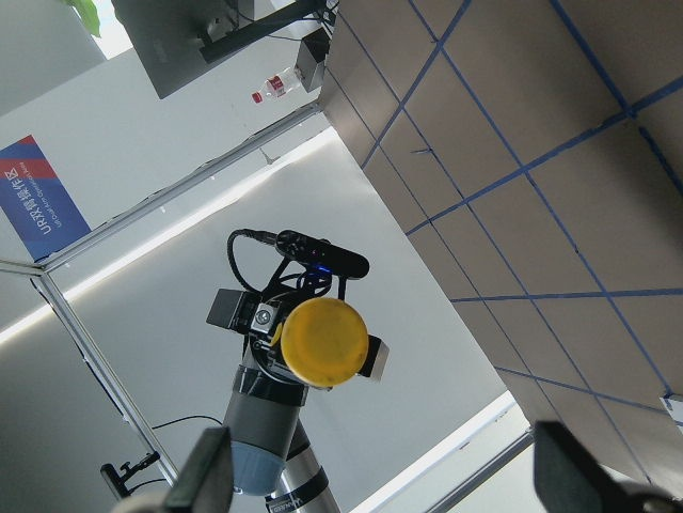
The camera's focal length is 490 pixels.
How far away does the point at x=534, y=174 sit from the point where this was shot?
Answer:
From the viewpoint of this photo, the point at x=534, y=174 is 77.0 centimeters away.
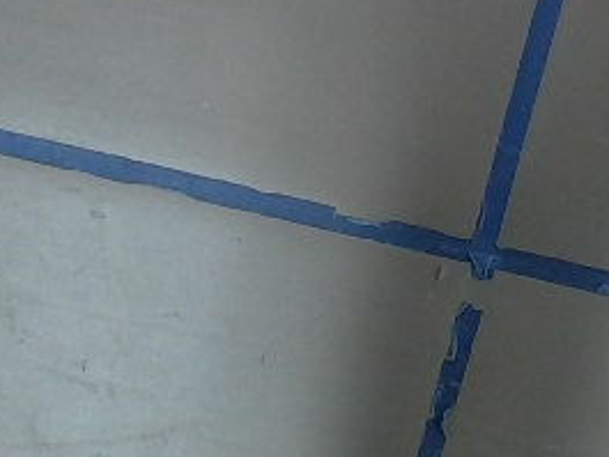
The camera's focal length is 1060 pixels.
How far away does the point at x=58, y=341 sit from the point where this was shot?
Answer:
From the viewpoint of this photo, the point at x=58, y=341 is 44.4 centimeters away.
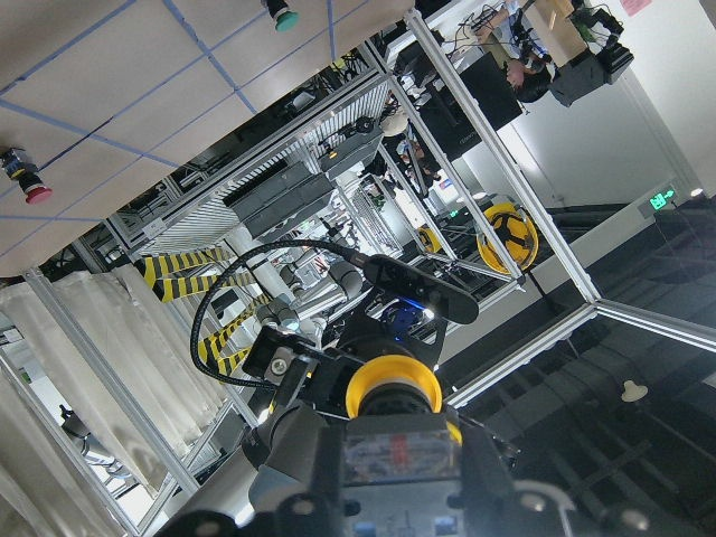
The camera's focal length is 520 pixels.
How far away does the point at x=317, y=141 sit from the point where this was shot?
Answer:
From the viewpoint of this photo, the point at x=317, y=141 is 229.8 centimeters away.
